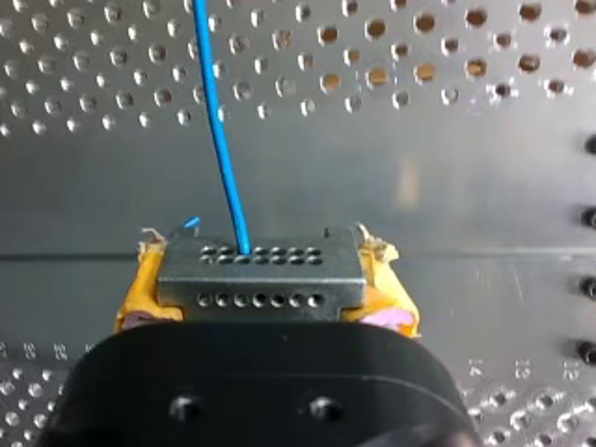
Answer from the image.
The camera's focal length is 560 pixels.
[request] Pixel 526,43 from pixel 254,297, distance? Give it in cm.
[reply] Roughly 17.7 centimetres.
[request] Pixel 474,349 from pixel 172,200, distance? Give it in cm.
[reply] Roughly 16.0 centimetres.
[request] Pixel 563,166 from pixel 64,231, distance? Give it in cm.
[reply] Roughly 24.1 centimetres.
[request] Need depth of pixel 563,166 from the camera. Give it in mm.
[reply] Roughly 239 millimetres.
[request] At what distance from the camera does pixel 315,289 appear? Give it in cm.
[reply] Roughly 11.4 centimetres.
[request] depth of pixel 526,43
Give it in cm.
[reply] Roughly 23.2 centimetres.
